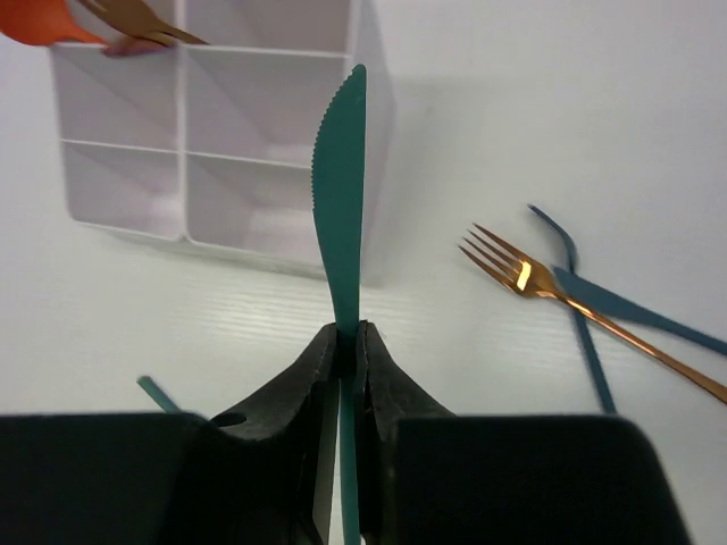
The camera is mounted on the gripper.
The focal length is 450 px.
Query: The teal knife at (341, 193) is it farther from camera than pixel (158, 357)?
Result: No
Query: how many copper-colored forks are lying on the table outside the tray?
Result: just one
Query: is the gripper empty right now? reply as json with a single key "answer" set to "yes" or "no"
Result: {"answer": "no"}
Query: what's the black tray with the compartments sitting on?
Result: the tray with compartments is actually white, and it's sitting on a white surface.
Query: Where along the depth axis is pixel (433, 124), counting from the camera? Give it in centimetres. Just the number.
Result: 32
